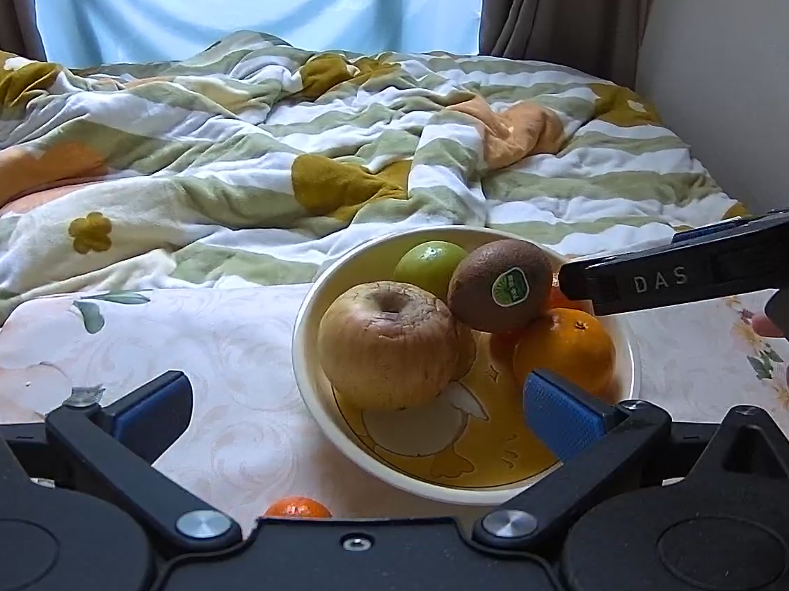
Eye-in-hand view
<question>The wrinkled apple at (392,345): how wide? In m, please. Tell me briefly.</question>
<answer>Edge to edge, the wrinkled apple at (392,345) spans 0.070 m.</answer>
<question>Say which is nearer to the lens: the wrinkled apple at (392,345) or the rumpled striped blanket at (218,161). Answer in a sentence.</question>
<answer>The nearer to the camera, of the wrinkled apple at (392,345) and the rumpled striped blanket at (218,161), is the wrinkled apple.</answer>
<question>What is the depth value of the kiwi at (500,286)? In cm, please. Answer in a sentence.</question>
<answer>The kiwi at (500,286) appears at a camera distance of 24.5 cm.</answer>
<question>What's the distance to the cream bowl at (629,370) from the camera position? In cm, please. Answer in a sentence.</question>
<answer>The camera sees the cream bowl at (629,370) at a depth of 25.5 cm.</answer>
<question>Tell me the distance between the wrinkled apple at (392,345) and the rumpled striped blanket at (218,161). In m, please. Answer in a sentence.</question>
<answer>The straight-line distance between the wrinkled apple at (392,345) and the rumpled striped blanket at (218,161) is 0.607 m.</answer>
